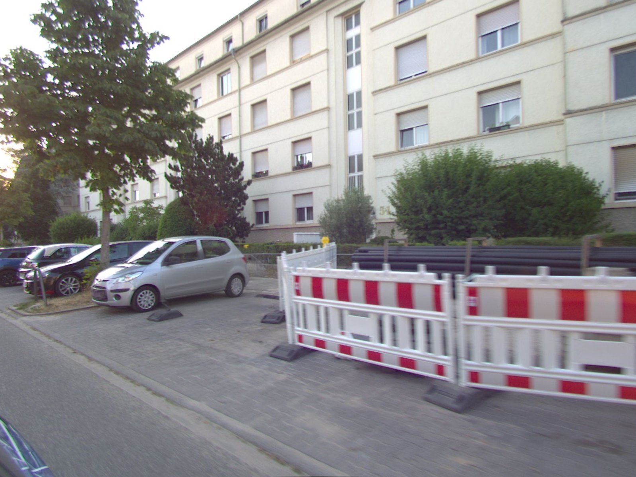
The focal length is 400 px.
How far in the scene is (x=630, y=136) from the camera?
1186 centimetres

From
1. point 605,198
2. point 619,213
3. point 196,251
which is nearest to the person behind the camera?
point 196,251

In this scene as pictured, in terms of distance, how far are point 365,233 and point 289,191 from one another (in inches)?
403

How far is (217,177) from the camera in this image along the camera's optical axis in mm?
22356

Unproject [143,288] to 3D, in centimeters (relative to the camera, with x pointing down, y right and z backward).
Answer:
(102, -365, -833)

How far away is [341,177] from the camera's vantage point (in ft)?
67.9

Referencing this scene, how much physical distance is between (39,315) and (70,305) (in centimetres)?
85

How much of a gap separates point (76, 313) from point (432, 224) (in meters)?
8.93

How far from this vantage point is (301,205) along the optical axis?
22683 millimetres

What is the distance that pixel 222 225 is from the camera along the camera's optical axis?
22587 mm

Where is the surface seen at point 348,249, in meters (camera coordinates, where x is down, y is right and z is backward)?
(0.31, 0.88, -11.54)

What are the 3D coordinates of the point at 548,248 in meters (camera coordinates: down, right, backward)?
(0.16, 4.04, -6.90)

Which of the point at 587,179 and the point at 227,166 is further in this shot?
the point at 227,166

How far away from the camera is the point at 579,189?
34.7ft

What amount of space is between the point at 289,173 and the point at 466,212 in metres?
14.1

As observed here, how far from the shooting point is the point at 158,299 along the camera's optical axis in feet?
27.7

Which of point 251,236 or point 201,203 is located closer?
point 201,203

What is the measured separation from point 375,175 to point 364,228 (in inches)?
241

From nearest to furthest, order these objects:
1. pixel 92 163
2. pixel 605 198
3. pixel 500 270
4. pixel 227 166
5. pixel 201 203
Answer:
pixel 500 270 < pixel 92 163 < pixel 605 198 < pixel 201 203 < pixel 227 166

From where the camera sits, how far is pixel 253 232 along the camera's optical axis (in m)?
25.3

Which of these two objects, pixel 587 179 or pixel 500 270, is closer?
pixel 500 270

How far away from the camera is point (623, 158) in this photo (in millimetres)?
12121

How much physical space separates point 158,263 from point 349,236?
706 cm
